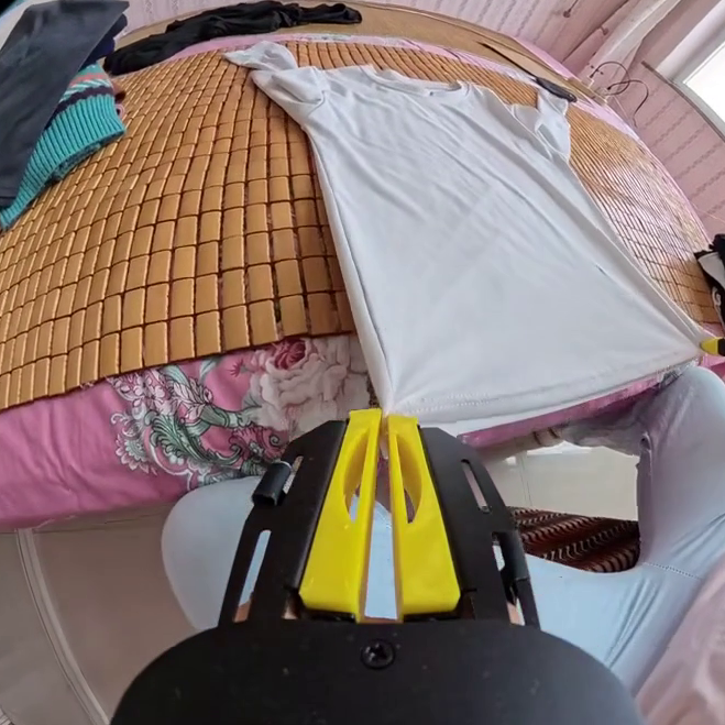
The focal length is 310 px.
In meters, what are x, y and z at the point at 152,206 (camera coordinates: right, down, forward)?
(-0.247, -0.191, 0.299)

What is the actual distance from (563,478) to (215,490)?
3.798 feet

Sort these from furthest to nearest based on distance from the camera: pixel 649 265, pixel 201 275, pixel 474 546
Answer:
pixel 649 265
pixel 201 275
pixel 474 546

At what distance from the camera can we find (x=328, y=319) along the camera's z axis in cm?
27.7

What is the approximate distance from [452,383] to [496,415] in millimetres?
63

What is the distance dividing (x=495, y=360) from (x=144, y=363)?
13.22 inches

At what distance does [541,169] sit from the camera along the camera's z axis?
452 millimetres

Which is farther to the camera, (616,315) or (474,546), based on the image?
(616,315)

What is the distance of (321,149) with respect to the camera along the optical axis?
13.91 inches

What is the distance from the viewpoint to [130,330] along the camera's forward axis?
24.8cm

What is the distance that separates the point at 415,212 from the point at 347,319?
0.170 m

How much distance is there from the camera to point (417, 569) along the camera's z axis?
2.35 inches

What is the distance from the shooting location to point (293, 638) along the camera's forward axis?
0.137 feet

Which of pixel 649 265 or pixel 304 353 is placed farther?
pixel 649 265

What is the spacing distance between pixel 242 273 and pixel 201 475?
18.9 cm

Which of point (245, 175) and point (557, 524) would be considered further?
point (557, 524)

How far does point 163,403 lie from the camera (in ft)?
0.788

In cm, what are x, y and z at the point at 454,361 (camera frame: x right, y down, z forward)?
(8.8, -0.2, 28.9)

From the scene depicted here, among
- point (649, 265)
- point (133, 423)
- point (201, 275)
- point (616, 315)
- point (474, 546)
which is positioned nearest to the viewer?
point (474, 546)

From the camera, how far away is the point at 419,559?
0.062m

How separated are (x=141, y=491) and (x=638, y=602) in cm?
48.6

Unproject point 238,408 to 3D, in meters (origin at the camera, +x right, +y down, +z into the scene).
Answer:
(-0.105, 0.036, 0.250)

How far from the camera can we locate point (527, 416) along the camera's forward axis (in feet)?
1.006
